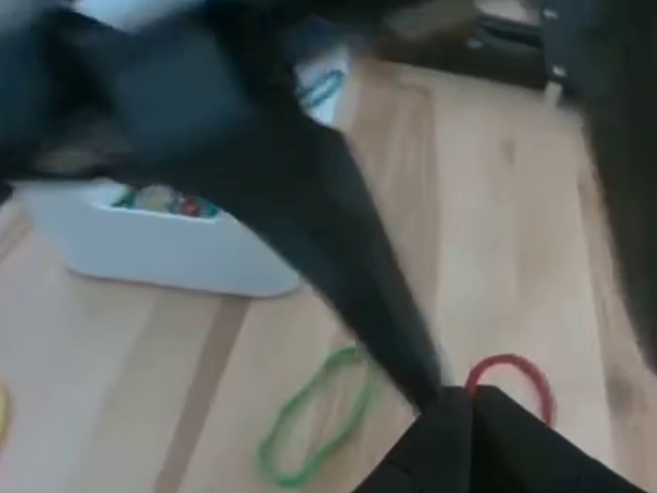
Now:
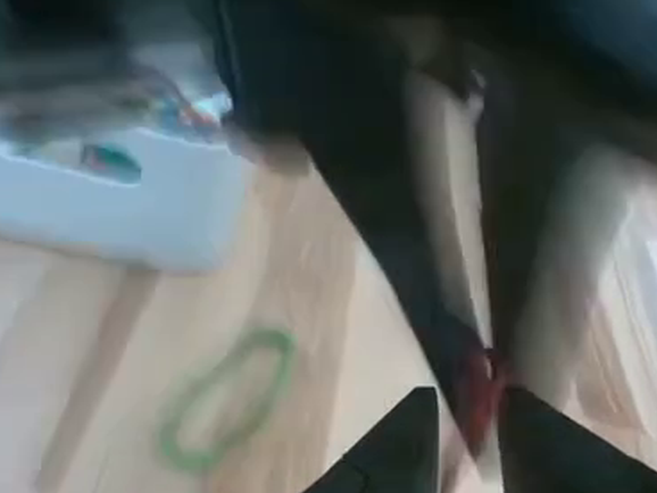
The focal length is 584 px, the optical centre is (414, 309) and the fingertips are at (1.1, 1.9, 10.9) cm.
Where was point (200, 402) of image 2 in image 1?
[293, 419]
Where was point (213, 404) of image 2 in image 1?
[305, 420]
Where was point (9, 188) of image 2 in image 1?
[111, 238]
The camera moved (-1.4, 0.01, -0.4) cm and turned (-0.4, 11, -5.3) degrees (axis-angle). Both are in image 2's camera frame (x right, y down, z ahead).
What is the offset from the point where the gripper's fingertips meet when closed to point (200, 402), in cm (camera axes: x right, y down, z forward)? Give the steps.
Match in image 1: (293, 419)
Lens distortion: small
With the camera's turn undone = (293, 419) rotated by (0.4, -11, 5.3) degrees = (160, 404)
Disparity in x = 160 - 200 = -40 px
Pixels from centre = 160 - 414 = -254 px
Depth = (focal length × move right - pixels from centre × move ahead) / disparity = (584 × (-1.4) - (-254) × (-0.4)) / (-40) = (-817.6 - 101.6) / (-40) = -919.2 / (-40) = 23.0 cm
Right of the camera = (x - centre x) × depth / focal length = (200 - 414) × 23.0 / 584 = -8.4 cm
Down from the camera = (y - centre y) × depth / focal length = (402 - 309) × 23.0 / 584 = 3.7 cm
From the fingertips = (right, down, depth) - fingertips = (-8.4, 3.7, 23.0) - (1.1, 1.9, 10.9) = (-9.5, 1.8, 12.1) cm
Between the fingers? no
